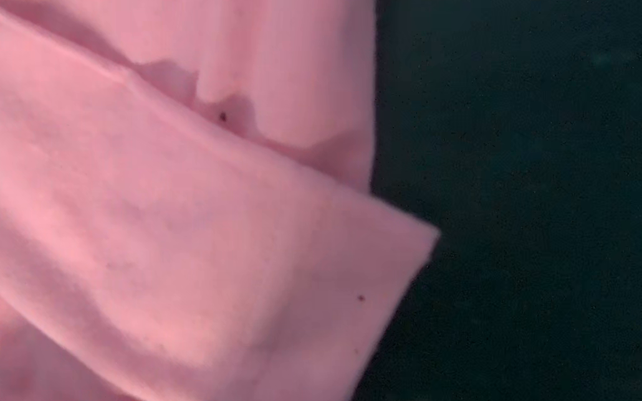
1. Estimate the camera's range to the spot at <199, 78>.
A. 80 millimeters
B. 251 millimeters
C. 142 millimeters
A.
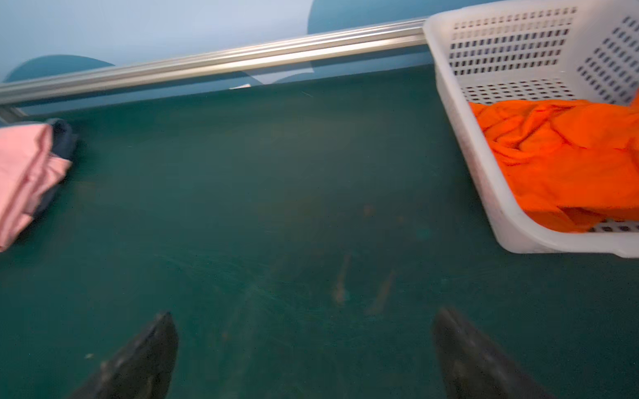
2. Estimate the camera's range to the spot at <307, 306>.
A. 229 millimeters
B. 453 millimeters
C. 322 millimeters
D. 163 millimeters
C.
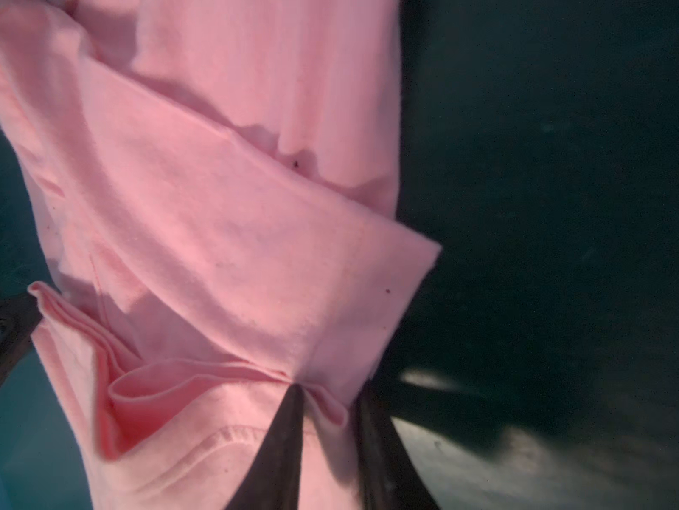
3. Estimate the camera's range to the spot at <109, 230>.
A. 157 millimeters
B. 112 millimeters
B.
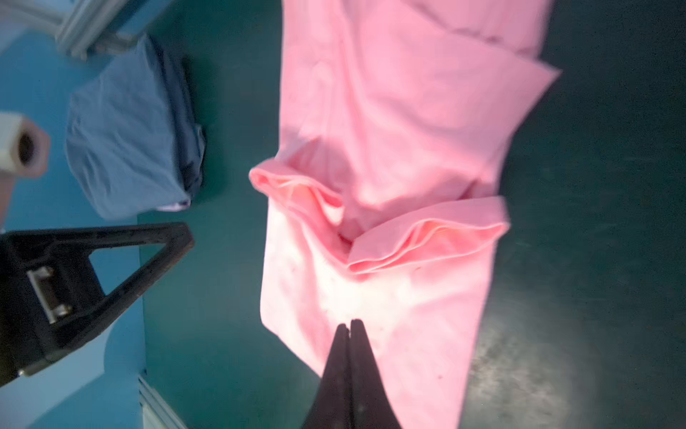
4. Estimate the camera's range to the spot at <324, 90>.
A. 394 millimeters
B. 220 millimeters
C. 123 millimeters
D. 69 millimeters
B.
